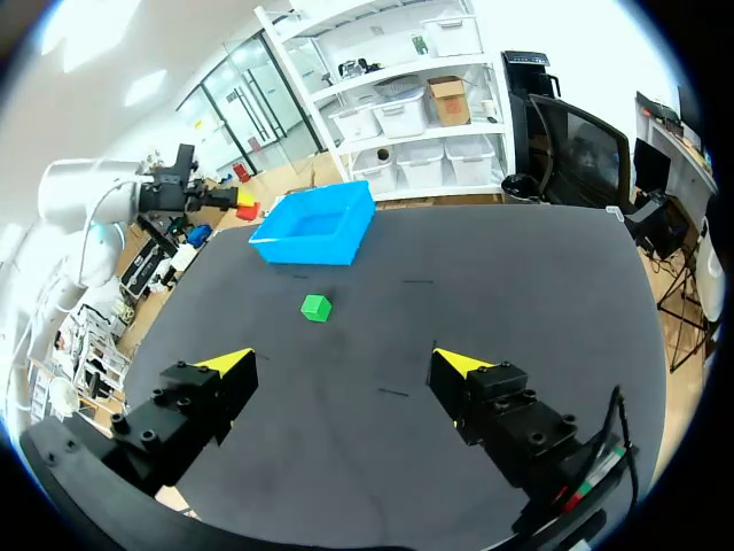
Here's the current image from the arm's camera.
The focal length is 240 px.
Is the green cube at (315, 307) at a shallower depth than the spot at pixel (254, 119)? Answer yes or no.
Yes.
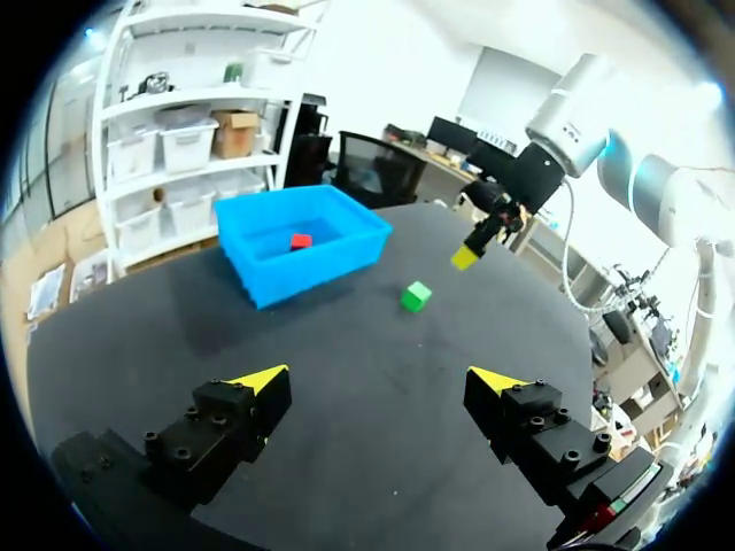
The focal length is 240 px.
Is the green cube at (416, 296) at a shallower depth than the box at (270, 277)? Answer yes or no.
No.
